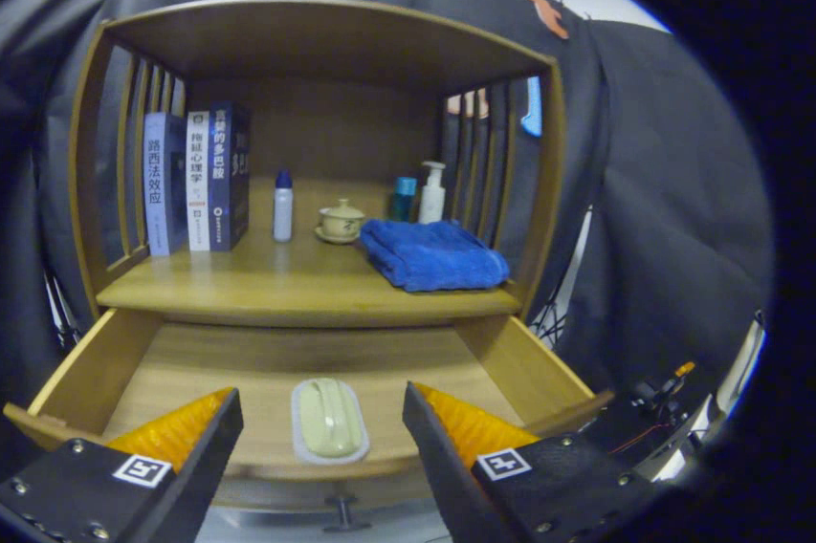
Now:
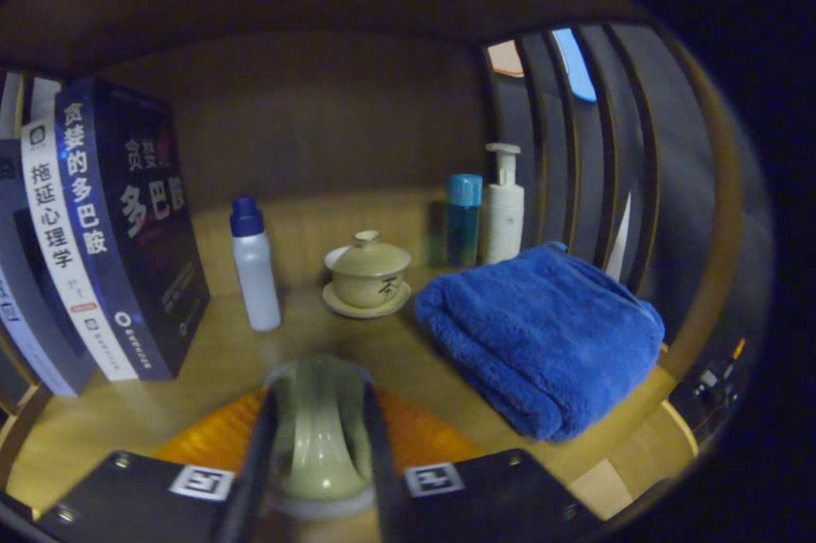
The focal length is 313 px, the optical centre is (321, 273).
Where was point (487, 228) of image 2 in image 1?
[418, 211]
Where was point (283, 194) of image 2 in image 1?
[302, 176]
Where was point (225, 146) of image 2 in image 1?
[276, 144]
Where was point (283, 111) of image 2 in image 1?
[312, 130]
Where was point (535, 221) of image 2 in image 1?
[449, 212]
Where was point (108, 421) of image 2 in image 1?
[186, 266]
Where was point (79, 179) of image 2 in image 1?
[219, 145]
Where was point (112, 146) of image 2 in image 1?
[233, 134]
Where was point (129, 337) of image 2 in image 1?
[216, 222]
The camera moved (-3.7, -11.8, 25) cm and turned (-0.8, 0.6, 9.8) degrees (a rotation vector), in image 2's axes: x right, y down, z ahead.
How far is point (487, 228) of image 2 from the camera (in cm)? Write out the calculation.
Same point in image 1: (418, 211)
Lens distortion: too large to triangulate
Estimated depth ≈ 32.9 cm
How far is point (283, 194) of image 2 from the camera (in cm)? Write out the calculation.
Same point in image 1: (302, 176)
Lens distortion: too large to triangulate
Estimated depth ≈ 32.5 cm
